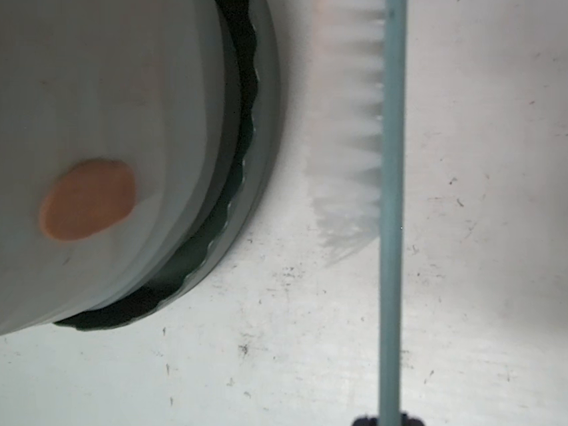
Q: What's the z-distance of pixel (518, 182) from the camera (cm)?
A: about 16.0 cm
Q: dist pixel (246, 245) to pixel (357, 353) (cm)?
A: about 7.3 cm
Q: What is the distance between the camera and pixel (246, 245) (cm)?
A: about 23.0 cm
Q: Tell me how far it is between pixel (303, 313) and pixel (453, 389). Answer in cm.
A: about 7.4 cm
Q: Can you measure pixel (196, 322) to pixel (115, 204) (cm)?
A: about 9.8 cm
